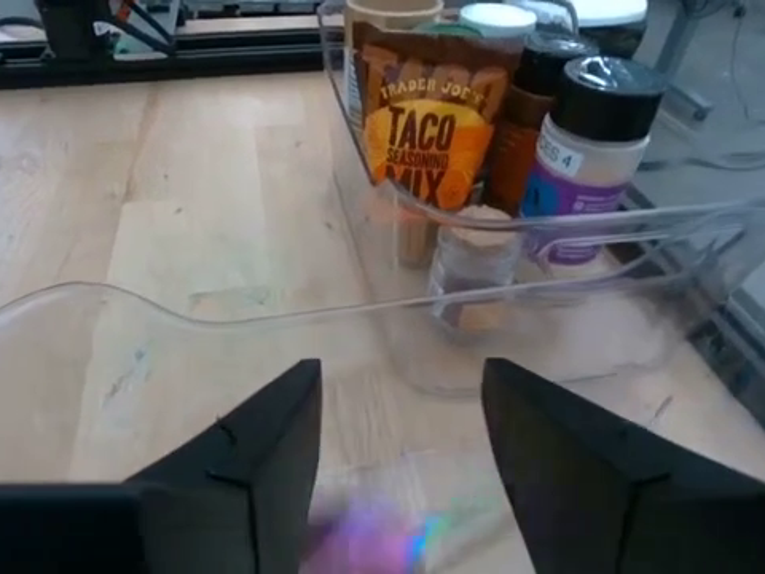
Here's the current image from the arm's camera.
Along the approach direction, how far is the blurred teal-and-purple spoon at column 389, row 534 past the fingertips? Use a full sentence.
Only counting the approach direction, the blurred teal-and-purple spoon at column 389, row 534 is forward of the fingertip plane by 2.0in.

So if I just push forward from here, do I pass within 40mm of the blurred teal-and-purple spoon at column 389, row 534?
No

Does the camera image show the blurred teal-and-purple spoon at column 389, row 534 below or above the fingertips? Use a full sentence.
In the camera image, the blurred teal-and-purple spoon at column 389, row 534 is below the fingertips.

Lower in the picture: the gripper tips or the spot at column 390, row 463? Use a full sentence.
The spot at column 390, row 463 is lower in the picture.

